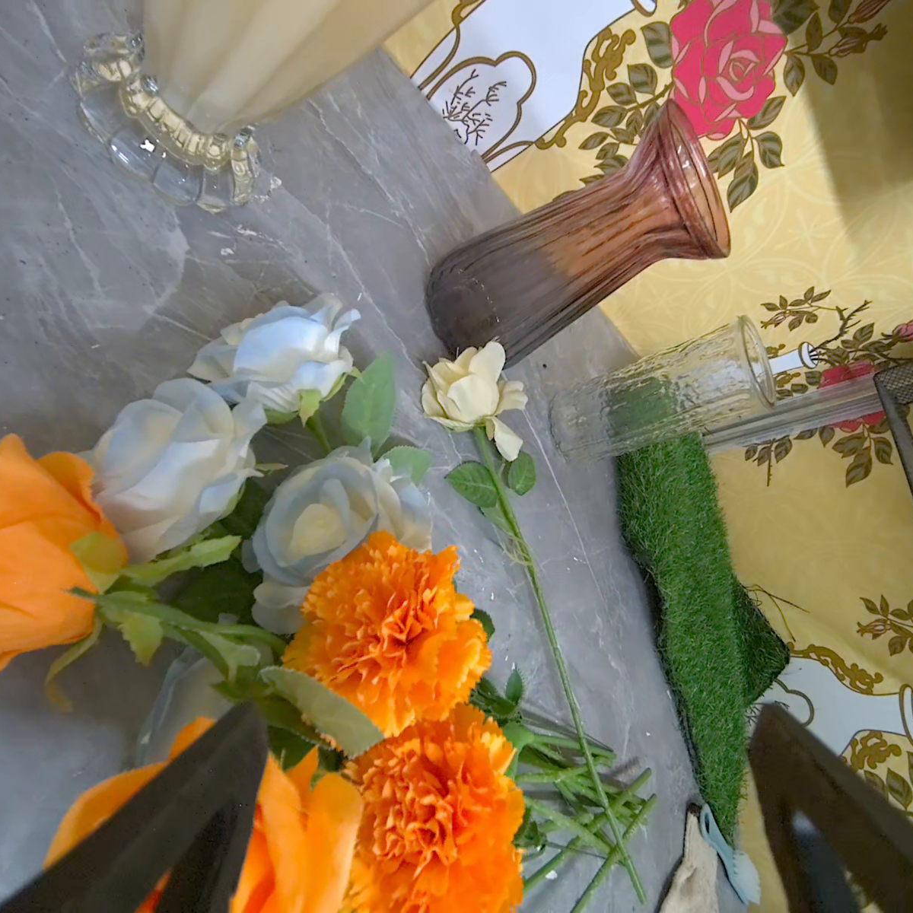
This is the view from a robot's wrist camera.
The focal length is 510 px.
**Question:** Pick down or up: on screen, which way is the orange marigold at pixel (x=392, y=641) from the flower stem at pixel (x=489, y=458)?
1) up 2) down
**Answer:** 2

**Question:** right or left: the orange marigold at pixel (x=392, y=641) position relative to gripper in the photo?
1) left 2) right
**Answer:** 1

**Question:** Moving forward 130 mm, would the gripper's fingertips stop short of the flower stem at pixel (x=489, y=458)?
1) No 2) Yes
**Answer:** 2

